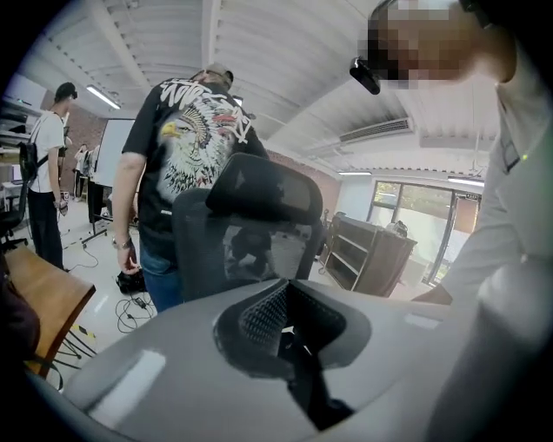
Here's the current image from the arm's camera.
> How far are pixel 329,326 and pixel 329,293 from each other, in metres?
About 0.021 m.
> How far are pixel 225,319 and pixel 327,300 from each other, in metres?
About 0.059 m.
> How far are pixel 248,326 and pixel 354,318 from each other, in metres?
About 0.057 m.
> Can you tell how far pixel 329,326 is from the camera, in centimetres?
About 6.3 cm.
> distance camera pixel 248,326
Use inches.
About 2.5 in.
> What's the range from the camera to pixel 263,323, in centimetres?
About 7.5 cm.
